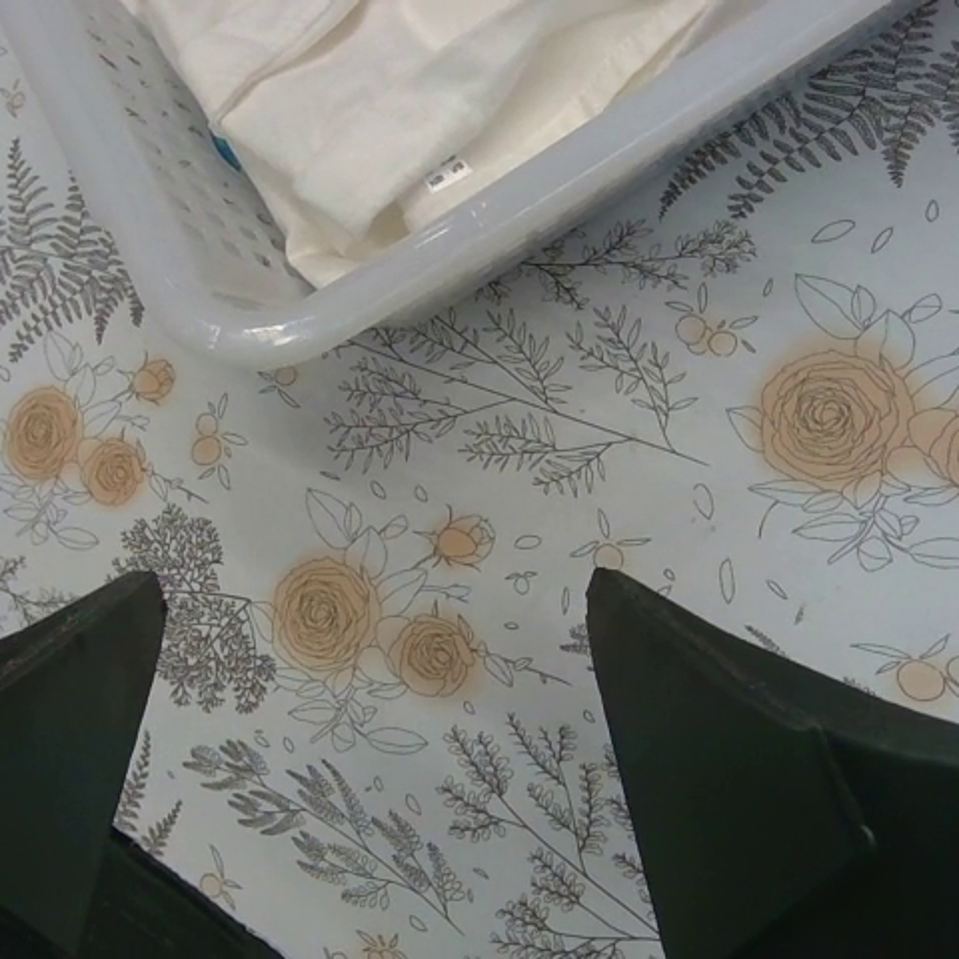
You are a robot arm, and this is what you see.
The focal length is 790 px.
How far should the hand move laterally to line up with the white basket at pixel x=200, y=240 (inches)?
1.8 to the left
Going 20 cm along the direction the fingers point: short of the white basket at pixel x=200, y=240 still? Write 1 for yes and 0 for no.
0
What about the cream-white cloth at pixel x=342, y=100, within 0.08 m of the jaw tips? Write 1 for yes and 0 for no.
0
